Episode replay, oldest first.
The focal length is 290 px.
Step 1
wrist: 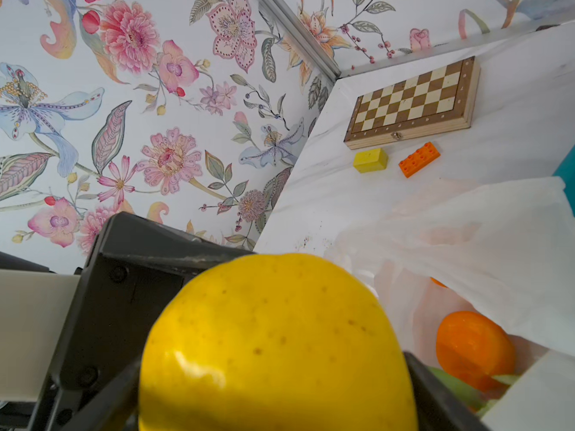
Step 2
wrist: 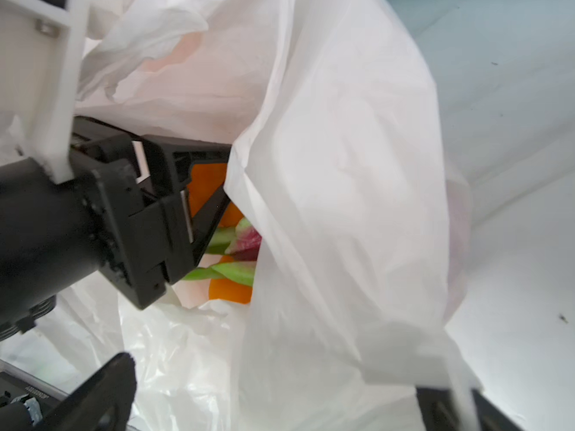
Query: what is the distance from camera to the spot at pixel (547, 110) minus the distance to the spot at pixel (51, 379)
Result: -6.5 in
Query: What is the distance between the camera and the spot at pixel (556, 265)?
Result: 7.1 in
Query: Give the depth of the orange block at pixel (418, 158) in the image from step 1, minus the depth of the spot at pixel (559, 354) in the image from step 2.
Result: 13.7 in
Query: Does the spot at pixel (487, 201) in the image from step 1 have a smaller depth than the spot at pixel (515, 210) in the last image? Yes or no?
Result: no
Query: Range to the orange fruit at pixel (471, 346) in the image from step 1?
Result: 13.1 in
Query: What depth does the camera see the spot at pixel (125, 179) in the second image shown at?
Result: 4.2 in
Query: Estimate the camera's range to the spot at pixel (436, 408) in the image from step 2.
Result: 3.4 in
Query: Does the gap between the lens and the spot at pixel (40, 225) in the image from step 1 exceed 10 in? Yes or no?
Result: yes
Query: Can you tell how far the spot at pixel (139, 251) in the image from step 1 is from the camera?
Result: 4.7 in
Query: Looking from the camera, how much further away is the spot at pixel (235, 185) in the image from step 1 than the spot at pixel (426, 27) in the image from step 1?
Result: 6.8 in
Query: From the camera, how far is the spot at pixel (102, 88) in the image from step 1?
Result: 22.8 in
